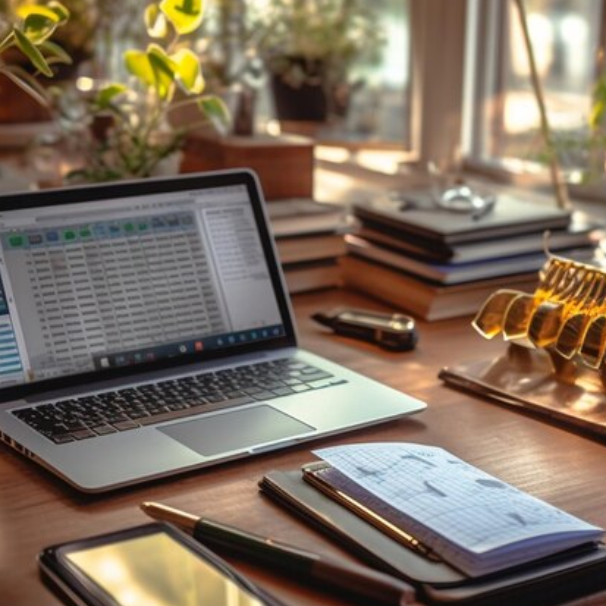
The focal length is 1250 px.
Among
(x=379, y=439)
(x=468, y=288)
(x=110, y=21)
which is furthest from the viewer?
(x=110, y=21)

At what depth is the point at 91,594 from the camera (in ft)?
2.83

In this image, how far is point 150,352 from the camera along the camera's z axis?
130cm

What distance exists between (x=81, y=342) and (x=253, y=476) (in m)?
0.27

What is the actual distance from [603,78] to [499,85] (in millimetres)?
537

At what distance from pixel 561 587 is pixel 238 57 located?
1919 millimetres

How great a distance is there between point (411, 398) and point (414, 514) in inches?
11.7

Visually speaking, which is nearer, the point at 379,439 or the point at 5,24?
the point at 379,439

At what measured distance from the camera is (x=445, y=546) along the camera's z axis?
930mm

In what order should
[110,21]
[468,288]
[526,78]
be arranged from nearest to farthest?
1. [468,288]
2. [526,78]
3. [110,21]

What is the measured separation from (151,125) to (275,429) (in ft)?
2.12

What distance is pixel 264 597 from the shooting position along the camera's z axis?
859 mm

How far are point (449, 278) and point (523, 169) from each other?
2.18 feet

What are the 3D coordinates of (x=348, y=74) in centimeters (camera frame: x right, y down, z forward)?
(9, -45, 244)

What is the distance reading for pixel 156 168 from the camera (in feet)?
5.60

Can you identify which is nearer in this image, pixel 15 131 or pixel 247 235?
pixel 247 235

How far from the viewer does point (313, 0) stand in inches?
102

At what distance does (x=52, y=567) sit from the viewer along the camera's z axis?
0.91m

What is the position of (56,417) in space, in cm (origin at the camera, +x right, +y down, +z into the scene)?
(-23, 11, 118)

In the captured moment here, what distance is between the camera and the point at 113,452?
1.11m

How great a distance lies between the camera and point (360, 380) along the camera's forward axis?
4.29 ft

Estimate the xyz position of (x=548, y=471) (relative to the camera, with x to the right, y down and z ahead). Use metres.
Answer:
(0.22, 0.15, 1.12)

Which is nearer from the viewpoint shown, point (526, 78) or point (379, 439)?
point (379, 439)
